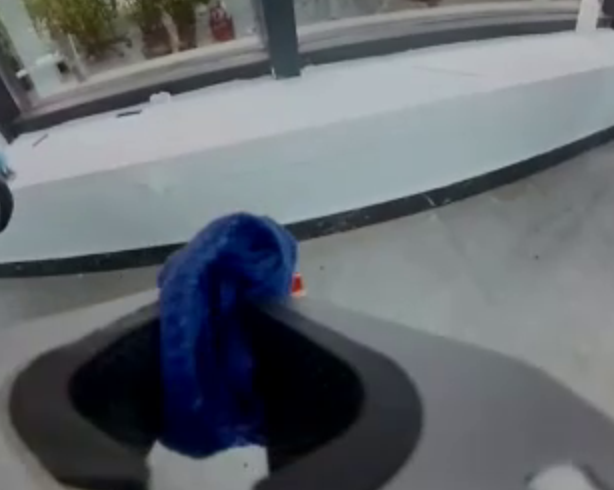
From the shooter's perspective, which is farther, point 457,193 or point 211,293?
point 457,193

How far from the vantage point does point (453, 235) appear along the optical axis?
2.989 ft

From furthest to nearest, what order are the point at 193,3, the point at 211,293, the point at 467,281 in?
the point at 467,281, the point at 193,3, the point at 211,293

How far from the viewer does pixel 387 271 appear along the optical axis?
858 mm

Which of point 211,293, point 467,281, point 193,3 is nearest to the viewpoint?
point 211,293

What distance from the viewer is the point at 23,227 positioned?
2.026 ft

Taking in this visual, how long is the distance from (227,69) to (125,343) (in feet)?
2.685

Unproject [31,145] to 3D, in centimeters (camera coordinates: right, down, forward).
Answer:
(-80.4, -24.1, 61.5)

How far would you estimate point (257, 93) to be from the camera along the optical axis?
2.279ft

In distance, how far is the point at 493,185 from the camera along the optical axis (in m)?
0.971

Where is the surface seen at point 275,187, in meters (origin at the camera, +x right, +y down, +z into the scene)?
(-0.073, -0.135, 0.713)

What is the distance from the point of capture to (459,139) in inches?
29.87

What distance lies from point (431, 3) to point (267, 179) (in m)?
0.786

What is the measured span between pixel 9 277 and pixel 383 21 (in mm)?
1557

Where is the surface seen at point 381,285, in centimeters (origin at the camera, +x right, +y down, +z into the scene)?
(19.2, 10.6, 83.6)

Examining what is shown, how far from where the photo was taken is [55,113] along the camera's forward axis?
63.8 centimetres

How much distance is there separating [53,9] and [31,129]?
0.405 meters

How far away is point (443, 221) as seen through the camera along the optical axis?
937 mm

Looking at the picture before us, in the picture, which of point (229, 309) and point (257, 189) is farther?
point (257, 189)

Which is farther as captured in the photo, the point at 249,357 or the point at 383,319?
the point at 383,319

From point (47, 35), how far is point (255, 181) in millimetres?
767

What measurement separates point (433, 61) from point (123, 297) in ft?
3.703

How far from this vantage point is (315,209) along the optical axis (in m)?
0.816
